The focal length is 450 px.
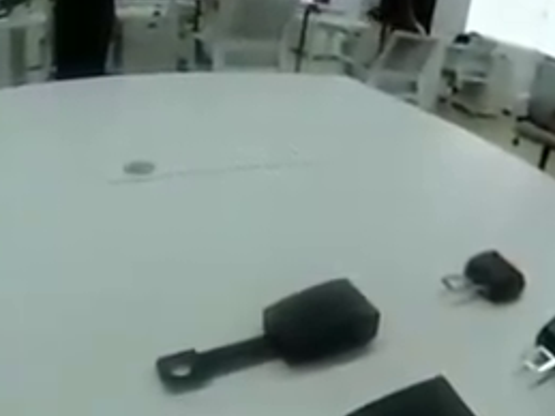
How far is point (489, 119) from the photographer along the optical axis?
441.1cm

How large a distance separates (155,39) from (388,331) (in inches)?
136.32

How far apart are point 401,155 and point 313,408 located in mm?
541

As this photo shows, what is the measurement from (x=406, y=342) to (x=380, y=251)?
134mm

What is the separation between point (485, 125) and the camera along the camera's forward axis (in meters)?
4.141

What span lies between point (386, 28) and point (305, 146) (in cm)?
281.7

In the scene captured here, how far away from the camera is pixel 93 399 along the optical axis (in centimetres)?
25.2

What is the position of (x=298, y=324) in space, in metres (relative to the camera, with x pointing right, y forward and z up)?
(0.014, 0.305, -0.080)

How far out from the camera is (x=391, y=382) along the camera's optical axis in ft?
0.964

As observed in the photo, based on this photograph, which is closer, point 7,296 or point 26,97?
point 7,296

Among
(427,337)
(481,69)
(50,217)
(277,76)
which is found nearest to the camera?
(427,337)

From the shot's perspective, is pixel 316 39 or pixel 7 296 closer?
pixel 7 296

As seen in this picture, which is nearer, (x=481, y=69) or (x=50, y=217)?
(x=50, y=217)

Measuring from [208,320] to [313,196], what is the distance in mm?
253

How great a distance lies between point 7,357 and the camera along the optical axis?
0.877 ft

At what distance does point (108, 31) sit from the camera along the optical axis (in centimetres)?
264.4

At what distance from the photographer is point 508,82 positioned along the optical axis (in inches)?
175.71

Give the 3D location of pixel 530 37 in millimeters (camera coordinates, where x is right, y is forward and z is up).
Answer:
(3176, 4889, 2246)

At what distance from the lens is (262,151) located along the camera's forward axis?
2.176 ft

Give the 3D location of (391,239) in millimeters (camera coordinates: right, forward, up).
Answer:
(121, 475, -33)

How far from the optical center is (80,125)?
69.2 centimetres

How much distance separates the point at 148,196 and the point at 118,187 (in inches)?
1.80

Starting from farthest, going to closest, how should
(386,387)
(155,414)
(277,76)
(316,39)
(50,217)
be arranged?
1. (316,39)
2. (277,76)
3. (50,217)
4. (386,387)
5. (155,414)
